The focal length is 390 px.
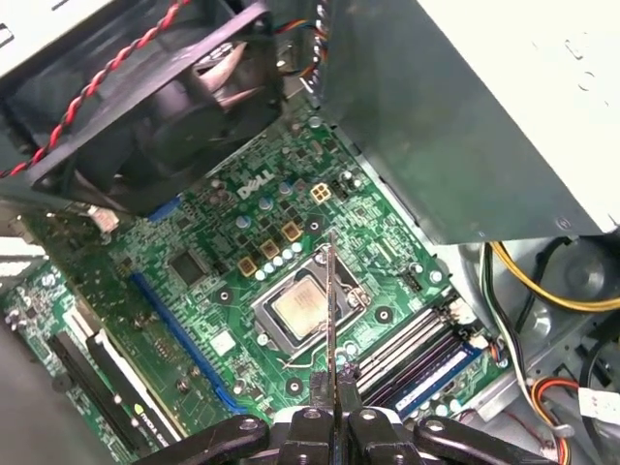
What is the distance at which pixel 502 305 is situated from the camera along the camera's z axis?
0.268 metres

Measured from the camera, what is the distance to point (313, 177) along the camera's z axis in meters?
0.259

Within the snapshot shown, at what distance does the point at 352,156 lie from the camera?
0.856 feet

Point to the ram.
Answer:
(329,321)

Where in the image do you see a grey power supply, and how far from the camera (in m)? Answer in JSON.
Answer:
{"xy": [465, 116], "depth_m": 0.139}

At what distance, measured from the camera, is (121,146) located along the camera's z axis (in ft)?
0.483

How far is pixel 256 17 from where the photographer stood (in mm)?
116

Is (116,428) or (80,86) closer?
(80,86)

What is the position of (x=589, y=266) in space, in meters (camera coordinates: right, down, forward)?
(0.201, 0.021, 0.272)

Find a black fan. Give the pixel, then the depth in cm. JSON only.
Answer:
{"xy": [175, 97], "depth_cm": 14.2}

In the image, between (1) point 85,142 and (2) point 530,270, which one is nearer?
(1) point 85,142

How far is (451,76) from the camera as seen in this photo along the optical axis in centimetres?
13.1

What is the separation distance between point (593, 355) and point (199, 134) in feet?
0.747

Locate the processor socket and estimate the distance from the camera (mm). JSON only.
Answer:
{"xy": [302, 310], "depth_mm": 248}

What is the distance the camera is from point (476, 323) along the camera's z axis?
0.239 m

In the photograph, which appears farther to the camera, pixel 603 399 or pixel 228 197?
pixel 228 197

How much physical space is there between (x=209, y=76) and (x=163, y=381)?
14.5cm

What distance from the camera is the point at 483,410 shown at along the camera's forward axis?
259 mm

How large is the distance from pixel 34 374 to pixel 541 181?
0.969 feet

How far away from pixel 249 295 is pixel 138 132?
5.38 inches

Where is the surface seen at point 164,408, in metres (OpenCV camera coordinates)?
(-0.067, 0.080, 0.178)
